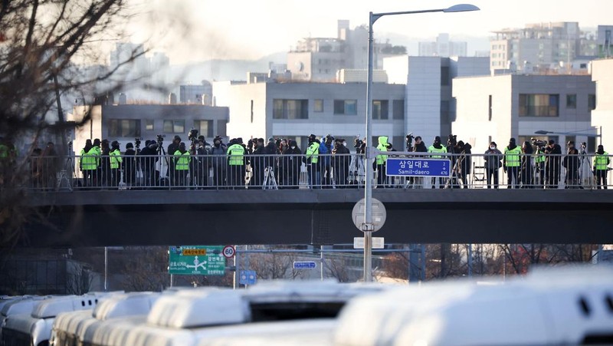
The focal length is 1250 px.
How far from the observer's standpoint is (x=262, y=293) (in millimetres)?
7461

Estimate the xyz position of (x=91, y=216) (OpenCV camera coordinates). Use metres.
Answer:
(-5.60, 1.14, 32.69)

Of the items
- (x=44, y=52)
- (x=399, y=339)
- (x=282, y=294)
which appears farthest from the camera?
(x=44, y=52)

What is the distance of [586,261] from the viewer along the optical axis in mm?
74750

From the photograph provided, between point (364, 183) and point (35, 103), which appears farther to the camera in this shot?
point (364, 183)

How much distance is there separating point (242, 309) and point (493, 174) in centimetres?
2686

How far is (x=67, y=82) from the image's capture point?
1606 centimetres

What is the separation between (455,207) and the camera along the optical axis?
33.8m

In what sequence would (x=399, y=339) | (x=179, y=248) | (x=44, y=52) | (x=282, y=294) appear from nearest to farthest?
(x=399, y=339) < (x=282, y=294) < (x=44, y=52) < (x=179, y=248)

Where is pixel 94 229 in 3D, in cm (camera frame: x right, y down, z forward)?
(-555, 146, 3284)

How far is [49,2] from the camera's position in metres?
16.6

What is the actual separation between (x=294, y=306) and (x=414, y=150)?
27.3 m

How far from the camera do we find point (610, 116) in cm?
7775

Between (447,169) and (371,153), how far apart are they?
7.28 ft

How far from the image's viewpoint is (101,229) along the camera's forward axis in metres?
32.9

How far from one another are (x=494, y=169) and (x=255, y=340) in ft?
92.0

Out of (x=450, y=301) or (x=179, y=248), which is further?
(x=179, y=248)

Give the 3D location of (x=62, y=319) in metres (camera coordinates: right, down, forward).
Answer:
(-2.20, 1.32, 11.32)

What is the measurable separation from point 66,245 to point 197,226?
351 centimetres

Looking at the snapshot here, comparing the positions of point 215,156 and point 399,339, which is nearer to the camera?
point 399,339

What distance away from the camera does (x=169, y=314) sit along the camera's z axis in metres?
7.41

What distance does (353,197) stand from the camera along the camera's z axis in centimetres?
3344

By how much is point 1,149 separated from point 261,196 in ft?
46.3
